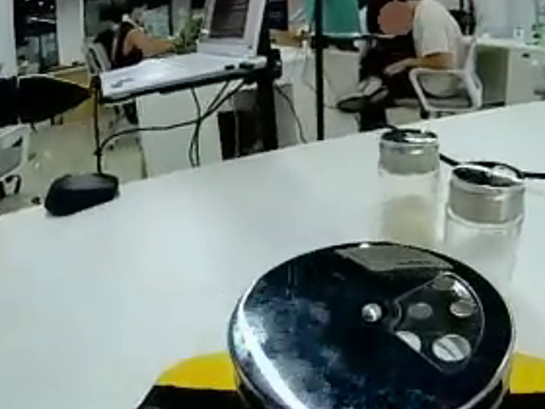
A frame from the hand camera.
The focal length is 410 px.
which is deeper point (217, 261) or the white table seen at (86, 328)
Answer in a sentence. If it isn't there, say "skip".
That's point (217, 261).
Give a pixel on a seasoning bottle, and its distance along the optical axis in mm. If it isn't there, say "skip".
(370, 357), 66 mm
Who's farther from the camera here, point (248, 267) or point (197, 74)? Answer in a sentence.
It's point (197, 74).
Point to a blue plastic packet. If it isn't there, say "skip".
skip
